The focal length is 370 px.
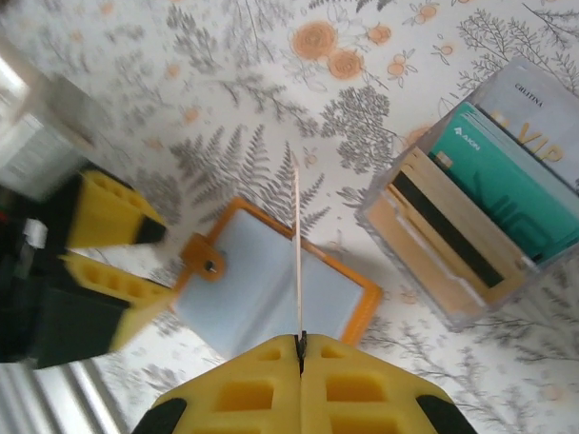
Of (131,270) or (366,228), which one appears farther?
(131,270)

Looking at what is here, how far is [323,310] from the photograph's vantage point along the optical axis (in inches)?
9.18

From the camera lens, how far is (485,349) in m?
0.233

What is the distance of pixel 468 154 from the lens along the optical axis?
214 millimetres

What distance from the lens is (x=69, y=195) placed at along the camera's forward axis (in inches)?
8.67

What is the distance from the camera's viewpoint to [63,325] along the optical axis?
170mm

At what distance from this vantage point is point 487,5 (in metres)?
0.296

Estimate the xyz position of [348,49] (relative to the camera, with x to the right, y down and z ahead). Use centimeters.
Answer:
(5.1, -14.6, 31.9)

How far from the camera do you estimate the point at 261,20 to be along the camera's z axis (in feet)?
1.155

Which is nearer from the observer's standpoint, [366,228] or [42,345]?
[42,345]

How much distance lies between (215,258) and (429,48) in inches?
9.45

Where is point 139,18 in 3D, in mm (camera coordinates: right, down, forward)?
(-161, -213, 396)

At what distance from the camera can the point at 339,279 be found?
235mm

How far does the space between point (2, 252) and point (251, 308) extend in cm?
15.0

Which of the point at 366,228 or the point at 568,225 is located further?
the point at 366,228

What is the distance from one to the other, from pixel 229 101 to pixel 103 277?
206 mm

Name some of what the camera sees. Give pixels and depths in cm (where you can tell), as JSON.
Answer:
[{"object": "teal card", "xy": [507, 190], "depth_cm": 20.3}, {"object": "pale card", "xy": [549, 120], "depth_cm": 19.4}, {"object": "clear plastic tray", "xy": [460, 314]}, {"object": "orange-tan card", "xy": [444, 233], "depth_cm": 21.9}]

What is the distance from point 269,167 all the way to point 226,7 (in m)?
0.186
